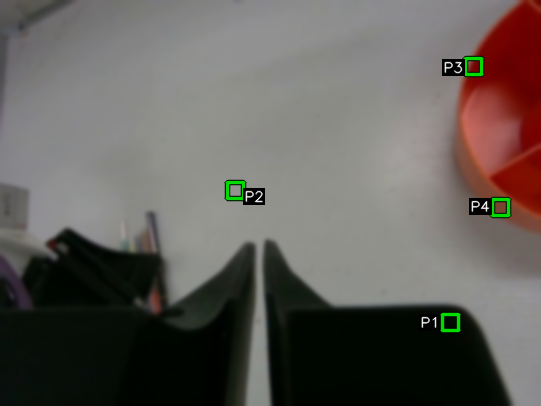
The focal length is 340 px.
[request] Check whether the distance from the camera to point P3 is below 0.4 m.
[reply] yes
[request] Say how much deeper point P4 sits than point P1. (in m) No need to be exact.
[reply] approx. 0.17 m
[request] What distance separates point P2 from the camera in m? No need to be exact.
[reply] approx. 0.37 m
